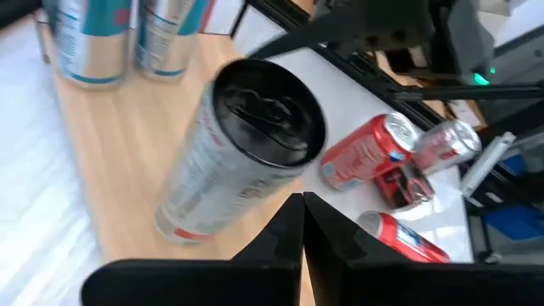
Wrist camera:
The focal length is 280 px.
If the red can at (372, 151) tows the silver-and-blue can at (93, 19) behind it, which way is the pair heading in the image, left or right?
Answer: Right
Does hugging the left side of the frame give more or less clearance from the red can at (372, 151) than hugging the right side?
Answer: More
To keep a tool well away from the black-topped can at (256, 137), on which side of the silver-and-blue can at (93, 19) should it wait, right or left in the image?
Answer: Left
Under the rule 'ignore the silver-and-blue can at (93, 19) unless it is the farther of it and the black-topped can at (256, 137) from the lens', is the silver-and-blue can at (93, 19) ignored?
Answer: No
